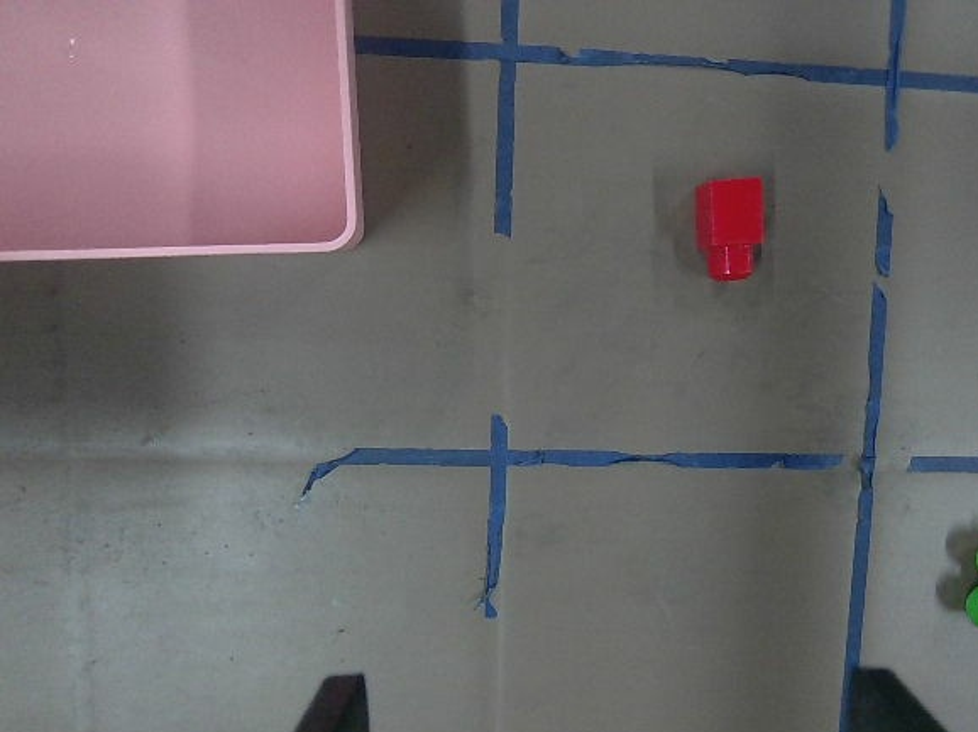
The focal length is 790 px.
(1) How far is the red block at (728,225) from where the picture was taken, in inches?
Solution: ~18 in
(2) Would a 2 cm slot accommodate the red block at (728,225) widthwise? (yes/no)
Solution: no
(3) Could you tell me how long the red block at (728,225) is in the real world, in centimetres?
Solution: ~6 cm
